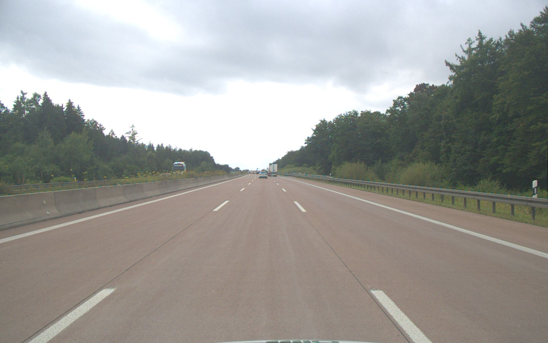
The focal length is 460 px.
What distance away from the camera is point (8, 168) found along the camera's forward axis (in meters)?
78.0

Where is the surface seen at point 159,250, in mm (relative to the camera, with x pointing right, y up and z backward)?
(-2279, -1493, -8815)

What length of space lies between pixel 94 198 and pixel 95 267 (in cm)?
1154

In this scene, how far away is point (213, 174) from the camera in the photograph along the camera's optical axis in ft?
205

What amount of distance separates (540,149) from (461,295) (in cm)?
4646

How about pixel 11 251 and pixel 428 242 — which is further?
pixel 428 242

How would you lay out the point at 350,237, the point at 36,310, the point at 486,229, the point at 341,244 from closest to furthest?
the point at 36,310
the point at 341,244
the point at 350,237
the point at 486,229

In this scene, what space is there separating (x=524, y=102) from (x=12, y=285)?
1989 inches

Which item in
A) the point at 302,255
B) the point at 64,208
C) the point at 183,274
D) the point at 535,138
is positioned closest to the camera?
the point at 183,274

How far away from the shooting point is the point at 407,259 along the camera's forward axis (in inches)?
322

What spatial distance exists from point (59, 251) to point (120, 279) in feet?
9.14

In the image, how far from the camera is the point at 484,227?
13.0m

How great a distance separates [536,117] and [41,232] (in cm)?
4687

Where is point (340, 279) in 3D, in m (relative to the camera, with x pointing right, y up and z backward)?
(0.89, -1.51, -6.55)

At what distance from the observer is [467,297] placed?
5679mm

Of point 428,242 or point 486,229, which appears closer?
point 428,242

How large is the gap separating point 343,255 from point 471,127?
194 feet

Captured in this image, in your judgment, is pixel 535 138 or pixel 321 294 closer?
pixel 321 294

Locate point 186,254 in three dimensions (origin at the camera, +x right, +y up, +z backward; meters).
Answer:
(-1.69, -1.50, -8.46)

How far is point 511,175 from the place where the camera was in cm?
5533

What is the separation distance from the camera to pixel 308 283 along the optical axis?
249 inches

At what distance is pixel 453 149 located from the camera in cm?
6556

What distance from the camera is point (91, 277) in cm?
663
